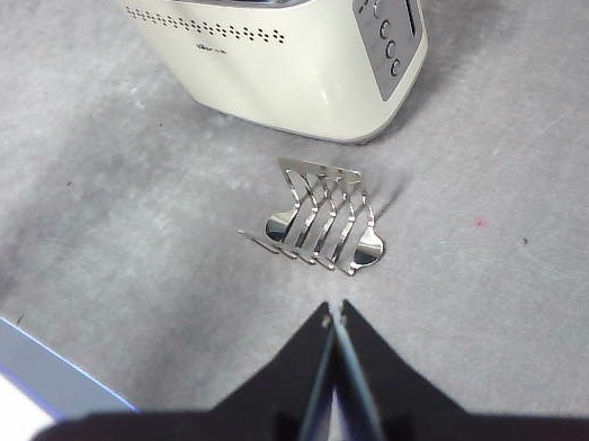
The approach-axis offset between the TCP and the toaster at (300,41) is 27.3 centimeters.
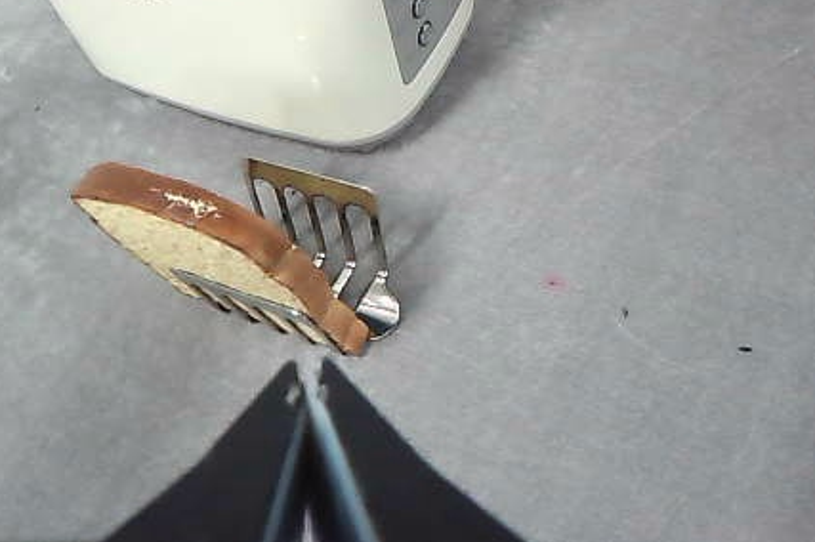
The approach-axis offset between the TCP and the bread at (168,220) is 20.7 centimeters.
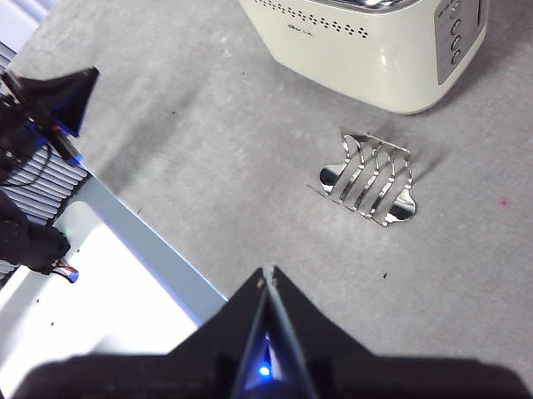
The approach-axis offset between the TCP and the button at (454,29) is 27.1 centimeters.
